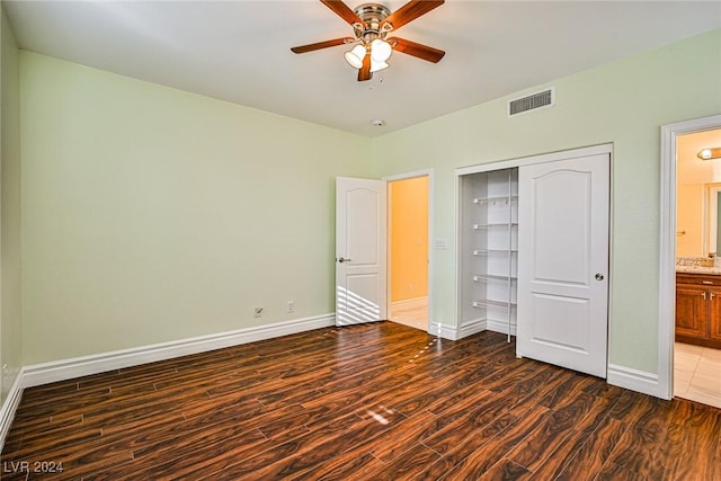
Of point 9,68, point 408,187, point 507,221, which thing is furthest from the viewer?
point 408,187

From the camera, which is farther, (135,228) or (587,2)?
(135,228)

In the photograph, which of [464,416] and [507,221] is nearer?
[464,416]

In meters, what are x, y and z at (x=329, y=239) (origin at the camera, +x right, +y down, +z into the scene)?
(-0.44, -0.02, 4.93)

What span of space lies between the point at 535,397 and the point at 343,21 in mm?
3262

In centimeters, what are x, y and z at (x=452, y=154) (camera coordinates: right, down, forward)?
(115, -108, 432)

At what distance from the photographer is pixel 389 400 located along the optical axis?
2742mm

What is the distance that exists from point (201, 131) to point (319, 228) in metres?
1.88

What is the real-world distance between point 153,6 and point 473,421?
11.8ft

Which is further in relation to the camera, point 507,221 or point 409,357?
point 507,221

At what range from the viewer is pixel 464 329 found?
14.6ft

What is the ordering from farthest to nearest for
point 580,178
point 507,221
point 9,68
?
point 507,221, point 580,178, point 9,68

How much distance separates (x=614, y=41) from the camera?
2.68 metres

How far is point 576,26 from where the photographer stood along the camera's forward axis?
250cm

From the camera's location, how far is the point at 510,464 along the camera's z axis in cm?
199

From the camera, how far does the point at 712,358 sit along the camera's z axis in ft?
11.7

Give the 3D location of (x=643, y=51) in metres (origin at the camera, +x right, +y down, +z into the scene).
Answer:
(2.32, -1.55, 2.82)

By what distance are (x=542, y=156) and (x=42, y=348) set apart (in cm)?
499

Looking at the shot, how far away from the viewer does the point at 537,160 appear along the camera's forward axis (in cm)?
353

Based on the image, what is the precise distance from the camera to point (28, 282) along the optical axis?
9.61 feet

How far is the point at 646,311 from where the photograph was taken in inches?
113

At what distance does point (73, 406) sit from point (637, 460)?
3875mm

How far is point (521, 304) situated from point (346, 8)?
322cm
